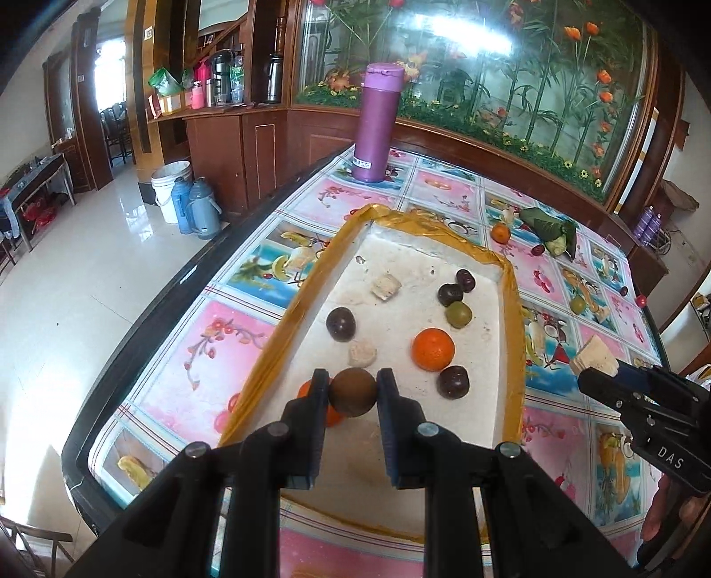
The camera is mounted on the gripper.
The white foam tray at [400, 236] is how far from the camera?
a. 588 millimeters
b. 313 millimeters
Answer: b
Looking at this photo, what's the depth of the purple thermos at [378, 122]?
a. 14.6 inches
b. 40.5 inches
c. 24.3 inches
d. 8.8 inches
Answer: a
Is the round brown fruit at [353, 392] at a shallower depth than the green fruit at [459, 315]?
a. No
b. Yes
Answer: b
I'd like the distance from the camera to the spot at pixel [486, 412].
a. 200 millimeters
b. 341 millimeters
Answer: a
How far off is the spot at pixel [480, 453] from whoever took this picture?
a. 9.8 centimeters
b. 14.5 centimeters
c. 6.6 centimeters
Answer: c
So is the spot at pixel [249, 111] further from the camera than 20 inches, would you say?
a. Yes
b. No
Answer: a
